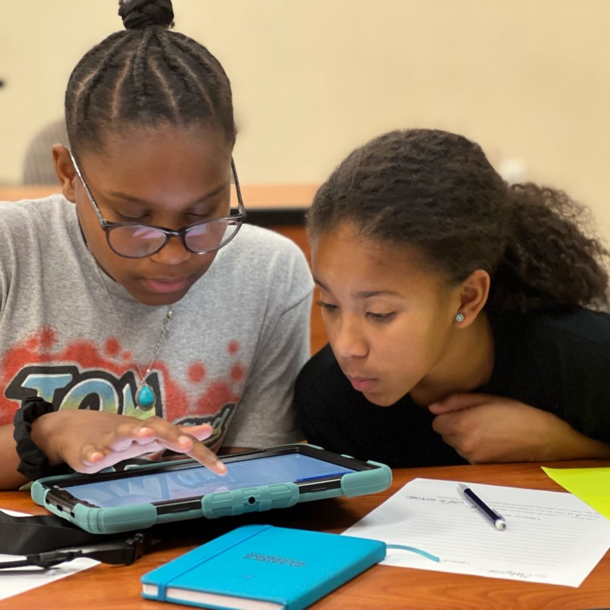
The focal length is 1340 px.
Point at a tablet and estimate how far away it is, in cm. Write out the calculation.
Position in the image: (207, 488)
Edges: (34, 500), (388, 469)
Span in pixels = √((388 - 34)² + (500 - 469)²) = 355 px
Physical span ≈ 28.3 cm
Depth = focal length · physical span / span in pixels = 1340 · 28.3 / 355 = 106.8 cm
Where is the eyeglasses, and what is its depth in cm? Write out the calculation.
Position in the image: (160, 236)
Edges: (102, 227), (238, 229)
Span in pixels = √((238 - 102)² + (229 - 227)²) = 136 px
Physical span ≈ 12.6 cm
Depth = focal length · physical span / span in pixels = 1340 · 12.6 / 136 = 124.1 cm
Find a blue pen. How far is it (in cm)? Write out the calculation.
Position in the image: (483, 507)
Edges: (458, 484), (505, 529)
Span in pixels = √((505 - 458)² + (529 - 484)²) = 65 px
Physical span ≈ 5.2 cm
Depth = focal length · physical span / span in pixels = 1340 · 5.2 / 65 = 107.2 cm
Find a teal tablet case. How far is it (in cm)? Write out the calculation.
Position in the image: (208, 500)
Edges: (37, 503), (389, 484)
Span in pixels = √((389 - 37)² + (503 - 484)²) = 353 px
Physical span ≈ 27.0 cm
Depth = focal length · physical span / span in pixels = 1340 · 27.0 / 353 = 102.5 cm
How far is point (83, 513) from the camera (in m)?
0.995
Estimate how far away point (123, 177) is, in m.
1.202
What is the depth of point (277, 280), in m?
1.479
